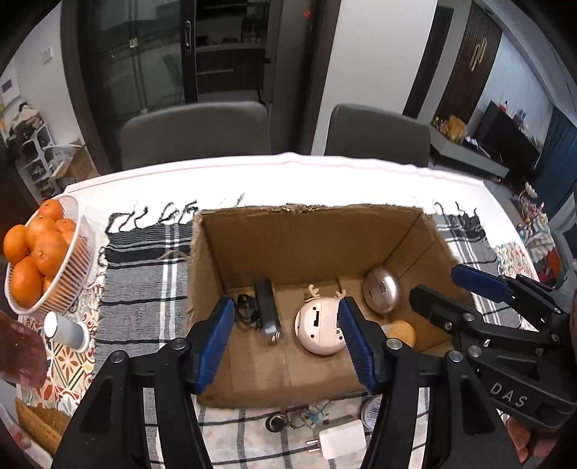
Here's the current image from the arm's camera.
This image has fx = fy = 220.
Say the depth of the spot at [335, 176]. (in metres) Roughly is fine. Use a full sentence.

The spot at [335, 176] sits 0.46 metres from the camera.

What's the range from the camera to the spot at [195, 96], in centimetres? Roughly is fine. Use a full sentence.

In this image, the depth of the spot at [195, 96] is roughly 102 centimetres.

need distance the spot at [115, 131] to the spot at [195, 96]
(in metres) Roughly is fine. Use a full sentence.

The Euclidean distance from the spot at [115, 131] to the spot at [195, 96] measures 0.66 metres.

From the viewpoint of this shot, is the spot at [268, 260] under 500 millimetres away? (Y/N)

Y.

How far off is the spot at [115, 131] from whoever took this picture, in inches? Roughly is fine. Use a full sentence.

From where the picture was taken, the spot at [115, 131] is about 41 inches away.

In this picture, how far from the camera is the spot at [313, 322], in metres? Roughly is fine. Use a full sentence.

The spot at [313, 322] lies at roughly 0.24 metres from the camera.

